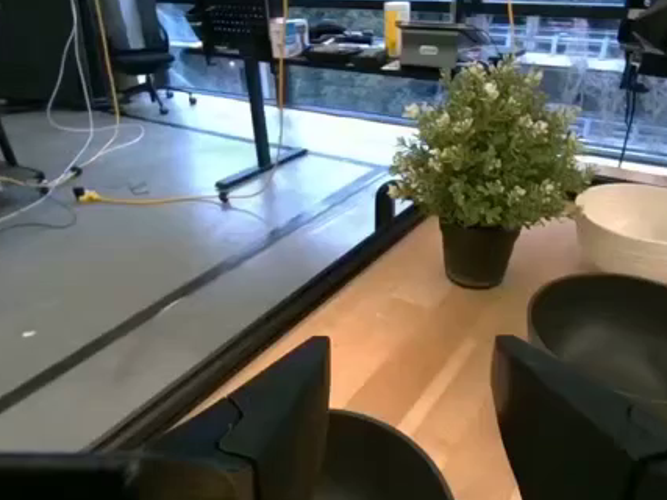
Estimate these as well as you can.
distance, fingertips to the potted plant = 357mm
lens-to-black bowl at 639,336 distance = 432mm
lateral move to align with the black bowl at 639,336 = 222mm right
